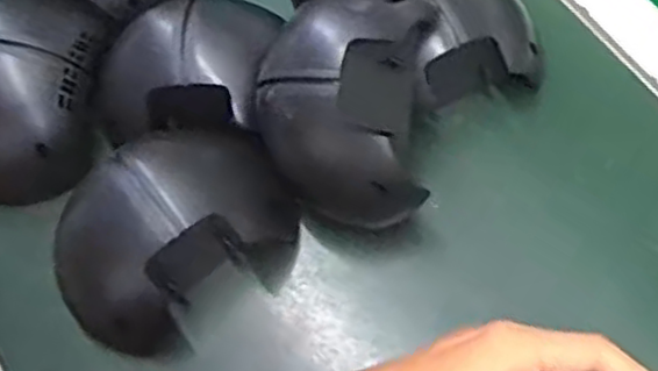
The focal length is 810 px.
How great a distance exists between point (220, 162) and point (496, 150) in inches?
6.39

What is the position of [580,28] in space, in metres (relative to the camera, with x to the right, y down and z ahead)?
(0.162, -0.102, 0.508)

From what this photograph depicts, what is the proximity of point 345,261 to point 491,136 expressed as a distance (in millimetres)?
116

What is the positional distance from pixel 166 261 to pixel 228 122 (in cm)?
8.6

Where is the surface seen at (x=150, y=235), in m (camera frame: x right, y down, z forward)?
(-0.087, 0.024, 0.418)

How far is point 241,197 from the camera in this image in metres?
0.46

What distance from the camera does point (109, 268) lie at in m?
0.43

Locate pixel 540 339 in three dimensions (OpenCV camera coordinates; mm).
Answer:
(90, 66, 342)

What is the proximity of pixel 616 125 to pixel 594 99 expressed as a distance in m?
0.02

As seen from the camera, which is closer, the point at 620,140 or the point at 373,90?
the point at 373,90

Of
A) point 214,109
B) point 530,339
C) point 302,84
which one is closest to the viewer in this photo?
point 530,339

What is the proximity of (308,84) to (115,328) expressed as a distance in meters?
0.16

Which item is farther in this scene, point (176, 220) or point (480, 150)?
point (480, 150)

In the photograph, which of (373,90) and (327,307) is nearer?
(373,90)

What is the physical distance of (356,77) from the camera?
15.93 inches

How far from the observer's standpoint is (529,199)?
1.553ft

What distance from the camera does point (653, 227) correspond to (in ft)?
1.49

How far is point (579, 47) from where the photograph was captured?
1.648ft

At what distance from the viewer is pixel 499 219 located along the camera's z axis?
47.2 centimetres

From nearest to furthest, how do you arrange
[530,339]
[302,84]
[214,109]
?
1. [530,339]
2. [302,84]
3. [214,109]

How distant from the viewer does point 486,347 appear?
0.34m

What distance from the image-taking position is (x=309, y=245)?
1.543ft

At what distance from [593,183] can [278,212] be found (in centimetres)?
18.6
